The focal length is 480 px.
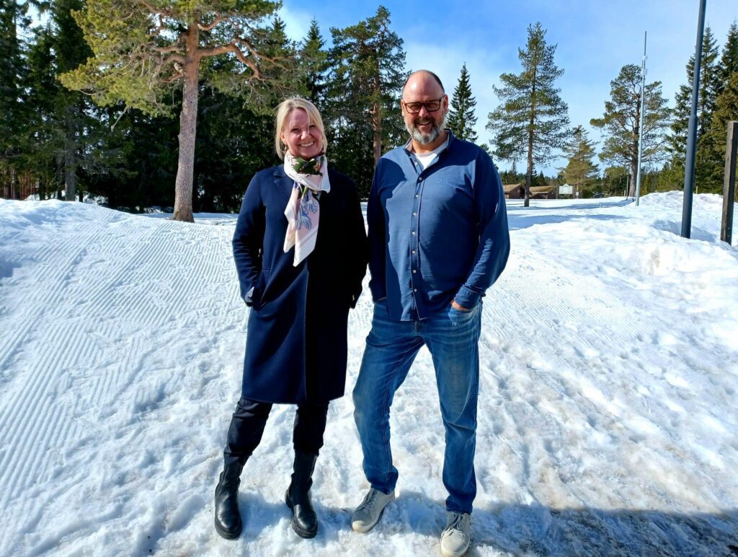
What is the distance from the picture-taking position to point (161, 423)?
3092 millimetres

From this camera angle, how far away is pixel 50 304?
4277 millimetres

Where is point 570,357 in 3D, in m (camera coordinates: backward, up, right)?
(-4.48, -0.74, 1.90)

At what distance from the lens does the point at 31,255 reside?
200 inches

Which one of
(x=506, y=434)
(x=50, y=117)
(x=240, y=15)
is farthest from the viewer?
(x=50, y=117)

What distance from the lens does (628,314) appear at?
5.45 metres

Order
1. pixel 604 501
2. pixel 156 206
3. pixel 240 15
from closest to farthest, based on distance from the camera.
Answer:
1. pixel 604 501
2. pixel 240 15
3. pixel 156 206

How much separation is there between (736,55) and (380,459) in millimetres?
51192

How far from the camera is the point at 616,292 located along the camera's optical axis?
614cm

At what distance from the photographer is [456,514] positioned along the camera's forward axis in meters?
2.34

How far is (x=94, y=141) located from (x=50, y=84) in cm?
312

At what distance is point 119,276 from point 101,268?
28cm

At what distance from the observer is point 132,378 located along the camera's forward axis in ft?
11.5

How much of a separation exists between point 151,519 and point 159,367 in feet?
5.17

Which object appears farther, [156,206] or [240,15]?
[156,206]

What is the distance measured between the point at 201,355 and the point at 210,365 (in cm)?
19

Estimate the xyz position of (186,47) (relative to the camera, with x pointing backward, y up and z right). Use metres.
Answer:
(-12.12, 5.86, -4.65)

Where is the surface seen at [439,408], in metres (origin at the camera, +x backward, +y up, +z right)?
(-3.64, -0.99, 0.54)

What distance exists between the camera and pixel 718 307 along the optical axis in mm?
5605

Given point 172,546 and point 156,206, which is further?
point 156,206

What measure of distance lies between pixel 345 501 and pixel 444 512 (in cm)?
53

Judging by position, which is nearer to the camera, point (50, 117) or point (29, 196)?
point (50, 117)

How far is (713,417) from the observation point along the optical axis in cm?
362
